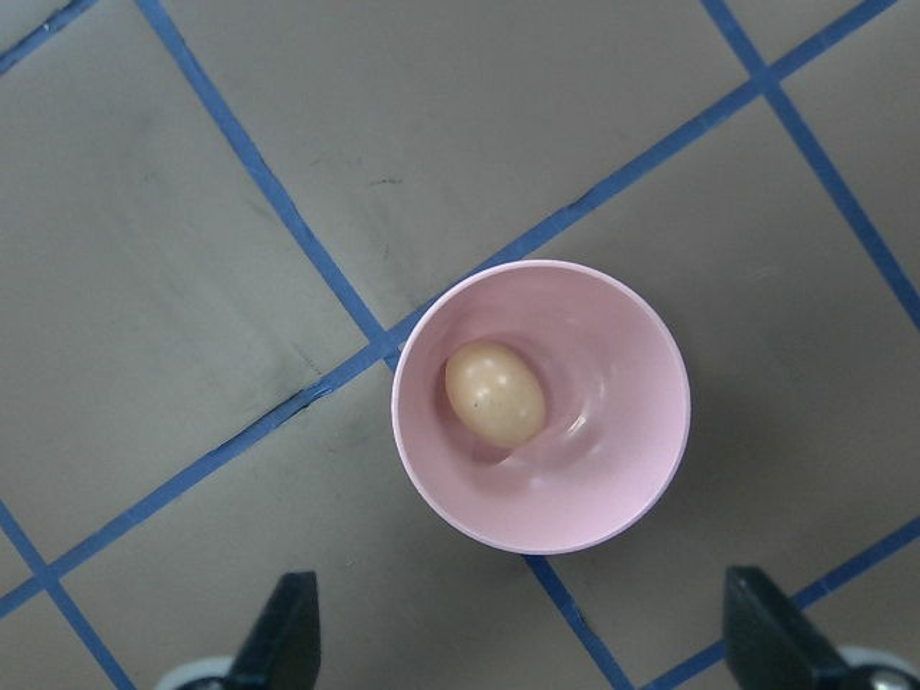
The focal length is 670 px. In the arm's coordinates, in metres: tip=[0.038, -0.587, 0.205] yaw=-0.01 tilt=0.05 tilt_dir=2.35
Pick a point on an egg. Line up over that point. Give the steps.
Egg: at (496, 396)
Where the gripper would land: (501, 439)
Error right in the picture ≈ -0.002 m
Error up in the picture ≈ 0.022 m
Picture right, in the arm's axes = (cos(yaw), sin(yaw)) = (cos(-0.01), sin(-0.01)) = (1.000, -0.010)
Picture up, in the arm's axes = (-sin(yaw), cos(yaw)) = (0.010, 1.000)
Move = error right · picture right + error up · picture up = -0.002 · (1.000, -0.010) + 0.022 · (0.010, 1.000) = (-0.002, 0.022) m
New position = tip + move = (0.038, -0.587) + (-0.002, 0.022) = (0.036, -0.565) m
Distance to move = √((-0.002)² + 0.022²) = 0.022 m
Lined up to begin with (within 0.02 m)? 0.022 ≥ 0.02, so no
